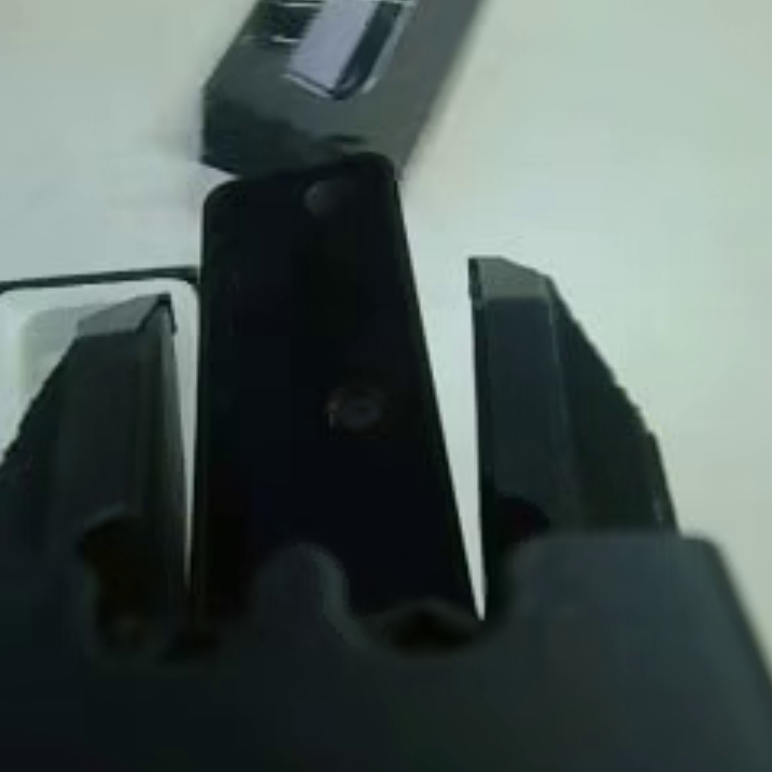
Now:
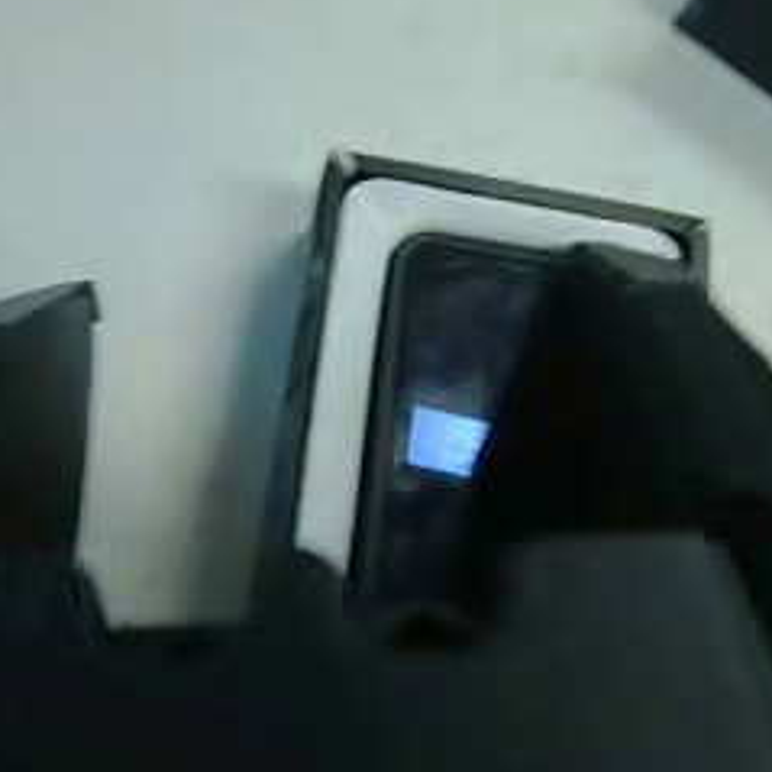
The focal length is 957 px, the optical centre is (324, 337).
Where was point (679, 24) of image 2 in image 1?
[199, 158]
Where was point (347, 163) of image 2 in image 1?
out of view
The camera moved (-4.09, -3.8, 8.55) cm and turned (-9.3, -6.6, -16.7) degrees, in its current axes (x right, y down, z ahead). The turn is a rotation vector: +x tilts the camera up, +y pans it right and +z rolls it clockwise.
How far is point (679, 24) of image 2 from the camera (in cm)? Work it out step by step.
In image 1: (199, 158)
Lens distortion: small
Corrected for the turn = (199, 158) rotated by (9.3, 6.6, 16.7) degrees = (387, -20)
Shift in x = 387 - 679 = -292 px
Pixels from centre = 387 - 324 = 63 px
Depth = (focal length · move right - pixels from centre · move ahead) / shift = (957 · (-4.09) - 63 · 8.55) / (-292) = (-3914.13 - 538.65) / (-292) = -4452.78 / (-292) = 15.2 cm
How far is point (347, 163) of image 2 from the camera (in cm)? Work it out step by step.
In image 1: out of view, so can't triangulate
Estimated depth ≈ 11.5 cm
